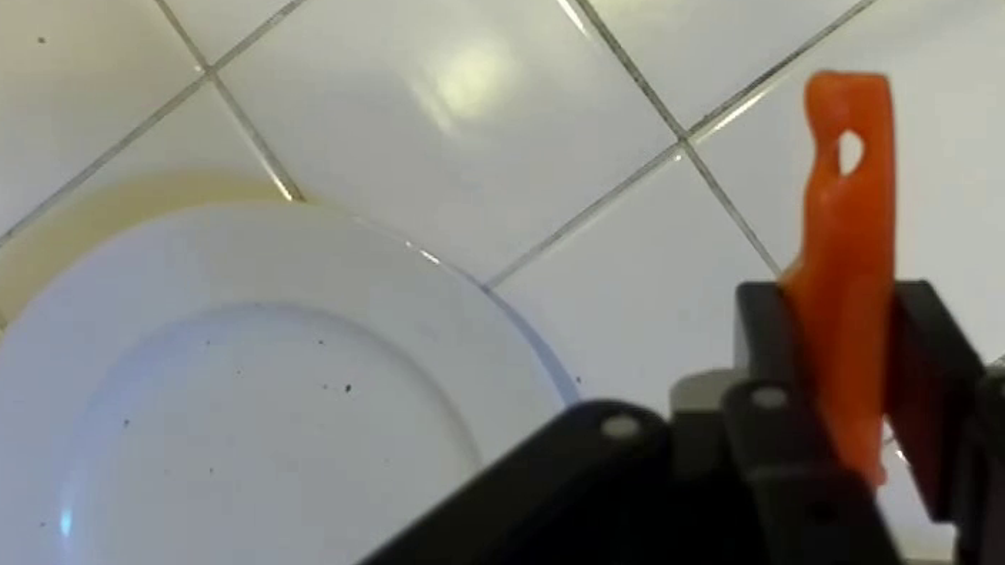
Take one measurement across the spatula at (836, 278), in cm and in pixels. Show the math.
Real span: about 1.7 cm
Edges: (783, 276), (894, 282)
Span in the image = sqrt((894 - 783)^2 + (282 - 276)^2) = 111 px
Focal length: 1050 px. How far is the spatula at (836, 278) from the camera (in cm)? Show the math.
Distance from the camera = focal length * real span / span in the image = 1050 * 1.7 / 111 = 16.1 cm
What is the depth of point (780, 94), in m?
0.321
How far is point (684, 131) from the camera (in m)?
0.325
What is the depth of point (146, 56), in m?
0.347
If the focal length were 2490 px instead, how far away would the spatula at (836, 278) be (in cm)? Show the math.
Distance from the camera = focal length * real span / span in the image = 2490 * 1.7 / 111 = 38.1 cm
